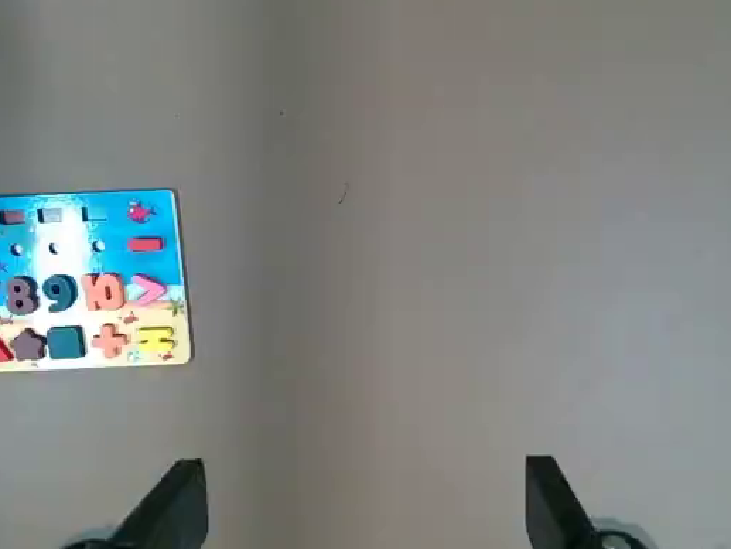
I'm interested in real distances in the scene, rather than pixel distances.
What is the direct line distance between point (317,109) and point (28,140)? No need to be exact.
Between point (317,109) and point (28,140), the distance is 288 mm.
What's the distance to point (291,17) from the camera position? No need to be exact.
The distance between the camera and point (291,17) comes out to 518 mm.
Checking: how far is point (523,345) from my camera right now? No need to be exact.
From the look of it, point (523,345) is 552 mm from the camera.
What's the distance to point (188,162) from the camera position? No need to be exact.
Seen from the camera, point (188,162) lies at a depth of 548 mm.
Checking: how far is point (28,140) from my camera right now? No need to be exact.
The camera is separated from point (28,140) by 557 mm.
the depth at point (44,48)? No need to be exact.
The distance between the camera and point (44,48) comes out to 540 mm.
